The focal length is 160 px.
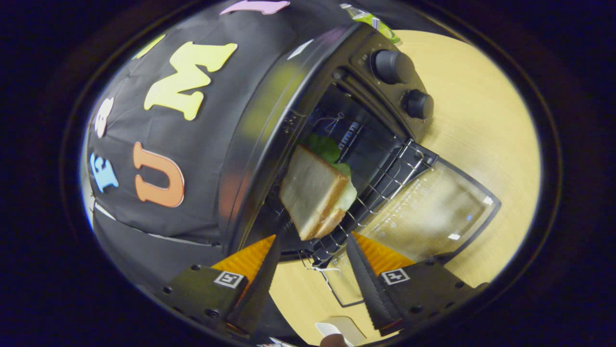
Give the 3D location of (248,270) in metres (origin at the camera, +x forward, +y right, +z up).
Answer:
(0.080, -0.041, -0.067)

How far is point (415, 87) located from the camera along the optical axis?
0.099m

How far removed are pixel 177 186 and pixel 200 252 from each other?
43.1cm

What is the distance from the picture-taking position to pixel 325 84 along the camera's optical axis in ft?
0.245

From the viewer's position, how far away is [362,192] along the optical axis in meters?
0.216

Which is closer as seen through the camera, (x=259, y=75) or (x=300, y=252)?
(x=300, y=252)

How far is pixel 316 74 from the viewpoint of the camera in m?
0.069

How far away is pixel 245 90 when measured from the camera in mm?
398

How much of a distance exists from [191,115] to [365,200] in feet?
1.934

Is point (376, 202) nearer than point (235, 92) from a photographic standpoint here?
Yes

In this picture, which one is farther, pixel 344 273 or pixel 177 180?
pixel 177 180

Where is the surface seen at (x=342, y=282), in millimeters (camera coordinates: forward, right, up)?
(224, 54, -213)

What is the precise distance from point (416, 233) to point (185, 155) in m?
0.686

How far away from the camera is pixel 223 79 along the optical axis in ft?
1.156

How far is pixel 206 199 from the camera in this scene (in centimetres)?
53.7

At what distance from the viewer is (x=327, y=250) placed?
23.3 cm

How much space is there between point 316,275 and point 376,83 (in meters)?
0.368

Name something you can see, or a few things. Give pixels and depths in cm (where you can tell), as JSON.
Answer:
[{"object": "oven door", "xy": [432, 206], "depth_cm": 15.9}, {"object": "wire rack", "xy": [385, 178]}, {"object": "sandwich", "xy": [315, 193]}, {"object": "toaster oven", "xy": [308, 121]}, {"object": "wooden table", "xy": [481, 121]}]
